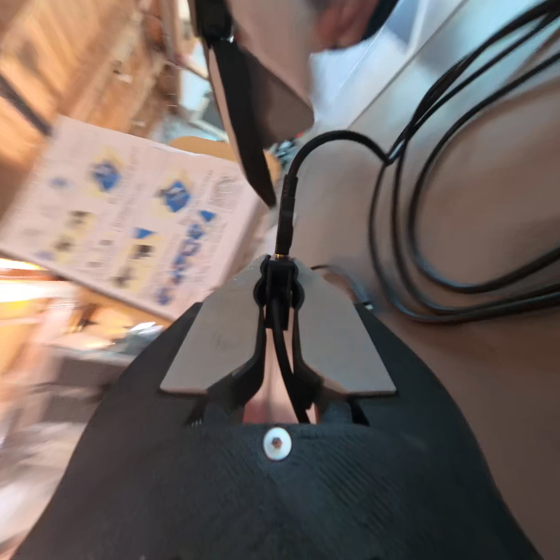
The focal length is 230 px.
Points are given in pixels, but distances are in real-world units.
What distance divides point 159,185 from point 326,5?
377mm

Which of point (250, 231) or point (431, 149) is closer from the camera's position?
point (431, 149)

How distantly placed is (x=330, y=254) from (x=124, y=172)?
0.416 metres

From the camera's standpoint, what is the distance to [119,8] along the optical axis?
3.496 m

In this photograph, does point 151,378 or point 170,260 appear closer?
point 151,378

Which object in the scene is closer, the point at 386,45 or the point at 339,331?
the point at 339,331

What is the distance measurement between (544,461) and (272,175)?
1.376 ft

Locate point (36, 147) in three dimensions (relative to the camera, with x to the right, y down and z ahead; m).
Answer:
(-3.256, -1.771, 3.139)

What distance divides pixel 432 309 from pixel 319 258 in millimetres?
168

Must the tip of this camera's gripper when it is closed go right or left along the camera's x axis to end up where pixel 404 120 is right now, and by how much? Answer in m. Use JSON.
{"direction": "right", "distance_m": 0.131}

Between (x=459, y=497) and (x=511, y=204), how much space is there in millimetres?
142

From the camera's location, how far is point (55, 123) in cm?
321.4

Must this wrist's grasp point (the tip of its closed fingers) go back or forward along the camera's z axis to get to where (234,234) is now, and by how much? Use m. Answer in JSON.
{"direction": "forward", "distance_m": 0.220}

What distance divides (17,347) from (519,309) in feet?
20.937

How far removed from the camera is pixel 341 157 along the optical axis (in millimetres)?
365

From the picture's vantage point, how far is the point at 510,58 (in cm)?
15.8

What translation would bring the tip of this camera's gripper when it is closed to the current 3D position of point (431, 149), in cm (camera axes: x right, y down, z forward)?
(12.4, -9.1, 3.9)

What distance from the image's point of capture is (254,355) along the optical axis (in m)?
0.073

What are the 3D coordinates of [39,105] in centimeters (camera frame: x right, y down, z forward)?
(-312.0, -226.2, 304.5)

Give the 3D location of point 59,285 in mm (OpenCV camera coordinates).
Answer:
(-3604, 83, 3843)

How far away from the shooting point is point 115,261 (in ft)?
1.266

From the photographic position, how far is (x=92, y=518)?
0.132ft

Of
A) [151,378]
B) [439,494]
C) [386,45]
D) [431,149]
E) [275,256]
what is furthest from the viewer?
[386,45]

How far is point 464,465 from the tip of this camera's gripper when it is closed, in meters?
0.122

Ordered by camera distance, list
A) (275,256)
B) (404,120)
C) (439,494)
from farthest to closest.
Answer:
(404,120) > (275,256) > (439,494)

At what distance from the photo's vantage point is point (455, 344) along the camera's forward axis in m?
0.119

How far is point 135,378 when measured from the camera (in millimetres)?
67
